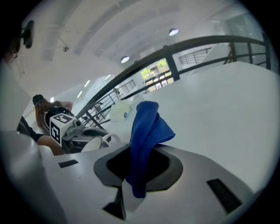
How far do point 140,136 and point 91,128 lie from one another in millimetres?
200

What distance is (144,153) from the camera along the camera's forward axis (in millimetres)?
85

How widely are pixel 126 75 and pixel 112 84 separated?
0.654ft

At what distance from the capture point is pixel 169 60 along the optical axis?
1.492 ft

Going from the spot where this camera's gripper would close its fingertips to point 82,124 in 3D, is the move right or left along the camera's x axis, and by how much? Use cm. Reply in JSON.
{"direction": "left", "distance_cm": 20.0}

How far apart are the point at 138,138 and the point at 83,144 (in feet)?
0.561

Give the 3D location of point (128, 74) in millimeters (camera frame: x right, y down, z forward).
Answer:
(-115, -366, 616)

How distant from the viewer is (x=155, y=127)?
0.098 meters

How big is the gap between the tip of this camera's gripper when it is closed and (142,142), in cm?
2.2

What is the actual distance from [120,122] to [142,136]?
0.908 feet

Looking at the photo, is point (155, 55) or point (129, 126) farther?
point (155, 55)

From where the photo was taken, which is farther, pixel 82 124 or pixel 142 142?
pixel 82 124

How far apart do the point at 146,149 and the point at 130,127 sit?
0.628 feet

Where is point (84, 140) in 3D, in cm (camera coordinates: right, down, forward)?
(-15.4, 8.2, 14.2)

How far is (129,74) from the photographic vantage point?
1.996 feet

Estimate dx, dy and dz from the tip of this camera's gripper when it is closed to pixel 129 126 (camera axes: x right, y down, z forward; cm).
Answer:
(-3.8, 1.2, 17.4)

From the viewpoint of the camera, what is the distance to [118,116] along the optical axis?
0.326m

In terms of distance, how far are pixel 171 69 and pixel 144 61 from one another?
242 millimetres

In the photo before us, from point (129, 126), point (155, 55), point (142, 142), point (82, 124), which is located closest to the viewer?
point (142, 142)

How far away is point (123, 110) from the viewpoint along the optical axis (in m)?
0.336

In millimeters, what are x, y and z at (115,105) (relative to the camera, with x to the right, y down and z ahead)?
(-127, -31, 330)

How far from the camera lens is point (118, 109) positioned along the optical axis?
12.92 inches

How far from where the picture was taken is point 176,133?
15.8 centimetres

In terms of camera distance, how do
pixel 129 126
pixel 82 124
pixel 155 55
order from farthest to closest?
pixel 155 55, pixel 129 126, pixel 82 124

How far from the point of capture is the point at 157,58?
48.1 centimetres
